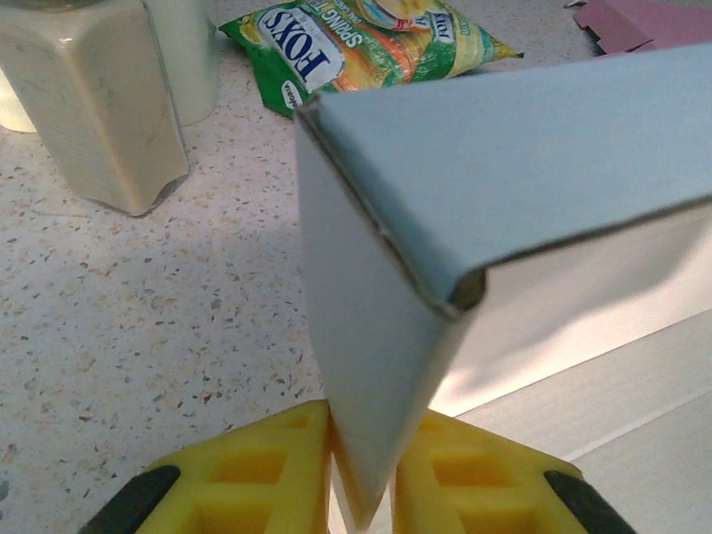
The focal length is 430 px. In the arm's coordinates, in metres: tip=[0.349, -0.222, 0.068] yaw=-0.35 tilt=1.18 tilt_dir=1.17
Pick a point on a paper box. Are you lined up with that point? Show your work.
Paper box: at (507, 227)
Going straight down, the gripper lands at: (361, 425)
Offset right in the picture ≈ 0.008 m
Offset up in the picture ≈ -0.001 m
Picture right, in the arm's axes = (cos(yaw), sin(yaw)) = (cos(-0.35), sin(-0.35)) = (0.939, -0.343)
Picture up, in the arm's axes = (-sin(yaw), cos(yaw)) = (0.343, 0.939)
Move = offset right · picture right + offset up · picture up = 0.008 · (0.939, -0.343) + (-0.001) · (0.343, 0.939) = (0.007, -0.004) m
New position = tip + move = (0.349, -0.222) + (0.007, -0.004) = (0.356, -0.226) m
Length of the move = √(0.007² + (-0.004)²) = 0.008 m
Lined up (within 0.02 m)? 0.008 < 0.02, so yes
